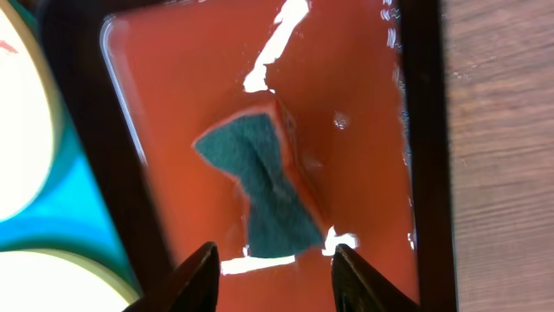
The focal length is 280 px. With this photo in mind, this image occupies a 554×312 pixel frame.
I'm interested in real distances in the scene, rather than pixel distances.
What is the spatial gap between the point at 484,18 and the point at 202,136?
0.178 metres

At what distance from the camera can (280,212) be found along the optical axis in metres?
0.165

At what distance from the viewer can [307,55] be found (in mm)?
163

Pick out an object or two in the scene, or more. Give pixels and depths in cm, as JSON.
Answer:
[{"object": "sponge", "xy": [259, 191], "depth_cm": 16.2}]

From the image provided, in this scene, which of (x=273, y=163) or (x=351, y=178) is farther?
(x=351, y=178)

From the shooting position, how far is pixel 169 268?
0.204m

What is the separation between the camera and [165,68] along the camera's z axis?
0.169 meters

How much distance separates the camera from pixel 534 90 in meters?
0.165

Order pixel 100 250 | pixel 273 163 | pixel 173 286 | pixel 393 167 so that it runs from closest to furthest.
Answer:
pixel 173 286, pixel 273 163, pixel 393 167, pixel 100 250

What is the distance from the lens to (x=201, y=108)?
17.5 centimetres

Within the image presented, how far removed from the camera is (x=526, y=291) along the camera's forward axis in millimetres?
202

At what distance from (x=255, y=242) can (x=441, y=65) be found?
0.137 m

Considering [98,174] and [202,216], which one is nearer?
[98,174]

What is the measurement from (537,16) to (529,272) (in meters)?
0.169

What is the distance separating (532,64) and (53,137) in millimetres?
287

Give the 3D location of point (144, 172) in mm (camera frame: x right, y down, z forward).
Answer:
(-87, 12, 188)

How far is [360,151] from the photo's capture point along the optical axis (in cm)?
17.7

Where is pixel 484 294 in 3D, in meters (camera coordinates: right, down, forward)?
(0.155, 0.103, 0.205)
